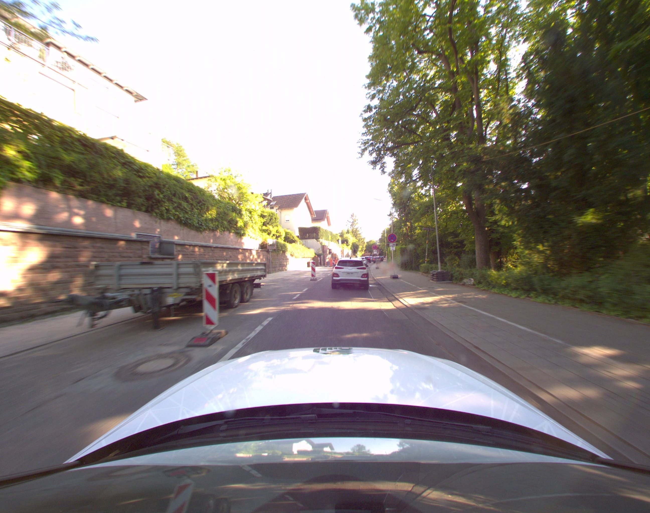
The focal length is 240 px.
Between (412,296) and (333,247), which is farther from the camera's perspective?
(333,247)

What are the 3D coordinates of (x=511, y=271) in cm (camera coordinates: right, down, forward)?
(601, 54, 803)

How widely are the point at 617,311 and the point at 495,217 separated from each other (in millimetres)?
4613

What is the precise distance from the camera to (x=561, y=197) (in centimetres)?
652

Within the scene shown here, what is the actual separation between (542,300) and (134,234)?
14.6 metres

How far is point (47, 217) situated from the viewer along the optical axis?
7199 mm

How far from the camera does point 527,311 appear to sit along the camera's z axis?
18.6 ft

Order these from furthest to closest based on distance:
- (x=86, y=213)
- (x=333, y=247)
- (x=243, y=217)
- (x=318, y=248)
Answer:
1. (x=333, y=247)
2. (x=318, y=248)
3. (x=243, y=217)
4. (x=86, y=213)

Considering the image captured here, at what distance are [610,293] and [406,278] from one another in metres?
10.3

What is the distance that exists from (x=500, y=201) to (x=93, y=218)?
45.6 ft

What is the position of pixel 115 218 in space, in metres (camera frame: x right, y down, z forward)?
(-8.24, -1.39, 9.37)

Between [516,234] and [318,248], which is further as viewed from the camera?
[318,248]

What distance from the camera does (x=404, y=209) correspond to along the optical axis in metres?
28.5

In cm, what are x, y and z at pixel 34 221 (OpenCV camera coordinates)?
(-835, -95, 689)

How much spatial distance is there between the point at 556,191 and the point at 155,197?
14.9 metres

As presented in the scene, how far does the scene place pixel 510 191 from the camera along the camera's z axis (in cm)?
771

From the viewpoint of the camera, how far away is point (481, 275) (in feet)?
31.7

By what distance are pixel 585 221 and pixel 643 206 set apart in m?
0.93

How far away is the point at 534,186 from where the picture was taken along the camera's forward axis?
22.5 feet

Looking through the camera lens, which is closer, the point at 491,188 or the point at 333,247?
the point at 491,188

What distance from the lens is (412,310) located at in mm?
6749

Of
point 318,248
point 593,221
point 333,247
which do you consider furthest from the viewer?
point 333,247

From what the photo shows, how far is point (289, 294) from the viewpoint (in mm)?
10231
